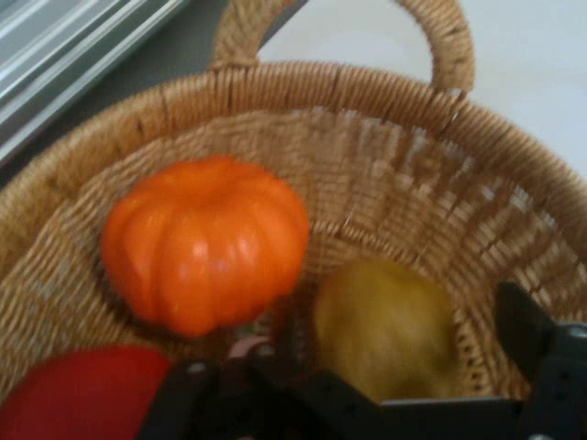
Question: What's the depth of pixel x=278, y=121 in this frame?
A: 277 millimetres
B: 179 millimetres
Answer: A: 277 millimetres

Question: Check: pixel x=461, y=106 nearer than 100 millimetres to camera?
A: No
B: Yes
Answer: A: No

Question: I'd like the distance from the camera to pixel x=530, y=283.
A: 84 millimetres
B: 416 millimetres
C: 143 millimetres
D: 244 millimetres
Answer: D: 244 millimetres

